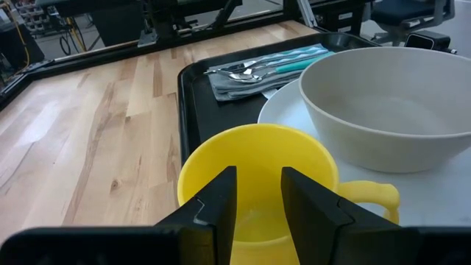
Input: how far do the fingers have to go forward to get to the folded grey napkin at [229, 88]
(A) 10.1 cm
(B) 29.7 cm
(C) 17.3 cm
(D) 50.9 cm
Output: B
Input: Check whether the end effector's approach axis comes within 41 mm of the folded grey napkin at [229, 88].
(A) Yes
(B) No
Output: A
